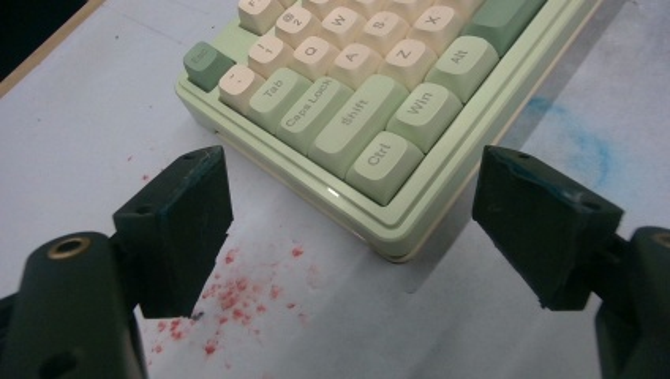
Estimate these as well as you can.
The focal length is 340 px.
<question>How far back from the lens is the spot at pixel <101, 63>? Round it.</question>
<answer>Around 27 cm.</answer>
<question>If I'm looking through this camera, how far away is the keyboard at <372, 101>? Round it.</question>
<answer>Around 12 cm.</answer>
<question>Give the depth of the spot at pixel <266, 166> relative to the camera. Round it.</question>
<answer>Around 16 cm.</answer>
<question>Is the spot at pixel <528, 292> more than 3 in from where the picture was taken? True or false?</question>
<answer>True.</answer>
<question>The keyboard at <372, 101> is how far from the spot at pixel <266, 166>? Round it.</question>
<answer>Around 6 cm.</answer>
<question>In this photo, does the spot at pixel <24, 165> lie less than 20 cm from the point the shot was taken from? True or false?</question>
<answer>False.</answer>
